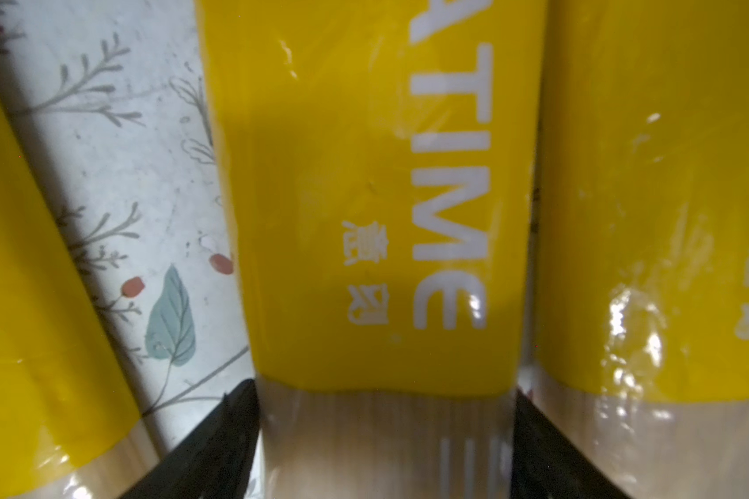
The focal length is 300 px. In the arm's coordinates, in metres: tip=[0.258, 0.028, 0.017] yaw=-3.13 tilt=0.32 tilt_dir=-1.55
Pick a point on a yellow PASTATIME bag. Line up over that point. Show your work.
Yellow PASTATIME bag: at (52, 409)
Spot straight below the gripper: (374, 376)
Error right in the image ~ -0.090 m
Error up in the image ~ 0.003 m
Image right, in the arm's axes = (cos(yaw), sin(yaw)) = (cos(-3.13), sin(-3.13)) = (-1.000, -0.012)
Image up, in the arm's axes = (-sin(yaw), cos(yaw)) = (0.012, -1.000)
Move = error right * image right + error up * image up = -0.090 * (-1.000, -0.012) + 0.003 * (0.012, -1.000) = (0.090, -0.002) m
New position = tip + move = (0.258, 0.028) + (0.090, -0.002) = (0.348, 0.026) m
Distance to move = sqrt(0.090**2 + (-0.002)**2) = 0.090 m
Lined up already (within 0.02 m)? 0.090 >= 0.02, so no
